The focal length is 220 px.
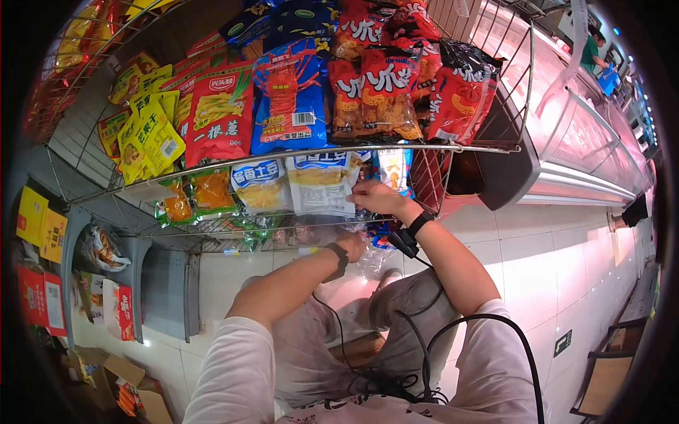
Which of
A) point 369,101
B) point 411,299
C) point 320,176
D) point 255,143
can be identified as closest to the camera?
point 369,101

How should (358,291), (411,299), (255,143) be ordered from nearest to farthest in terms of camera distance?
(255,143) < (411,299) < (358,291)

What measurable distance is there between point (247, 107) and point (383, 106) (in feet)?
0.86

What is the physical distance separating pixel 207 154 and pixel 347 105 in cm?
25.9

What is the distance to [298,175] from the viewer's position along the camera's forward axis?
0.52 m

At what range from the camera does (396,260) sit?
0.95m

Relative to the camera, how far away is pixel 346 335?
0.85 m

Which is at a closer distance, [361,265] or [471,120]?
[471,120]

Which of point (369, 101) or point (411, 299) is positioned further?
point (411, 299)

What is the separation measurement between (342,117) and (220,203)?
0.48 m

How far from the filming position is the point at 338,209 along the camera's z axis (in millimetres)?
538

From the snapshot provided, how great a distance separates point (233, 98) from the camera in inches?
13.72

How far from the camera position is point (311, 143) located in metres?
0.32

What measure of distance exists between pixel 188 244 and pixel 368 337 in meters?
0.83

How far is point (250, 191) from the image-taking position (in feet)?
1.79

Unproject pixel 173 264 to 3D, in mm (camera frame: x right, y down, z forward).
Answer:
(-803, 247, 821)

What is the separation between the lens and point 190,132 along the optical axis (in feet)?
1.07

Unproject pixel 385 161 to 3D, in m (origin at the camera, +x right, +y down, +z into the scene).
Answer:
(0.130, -0.146, 0.574)

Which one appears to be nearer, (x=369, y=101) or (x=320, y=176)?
(x=369, y=101)

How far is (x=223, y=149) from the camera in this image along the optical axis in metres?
0.34

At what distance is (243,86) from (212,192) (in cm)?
33.3

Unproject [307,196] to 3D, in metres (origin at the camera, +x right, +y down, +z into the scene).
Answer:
(-0.075, -0.044, 0.530)

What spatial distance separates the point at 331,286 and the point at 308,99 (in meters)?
0.81
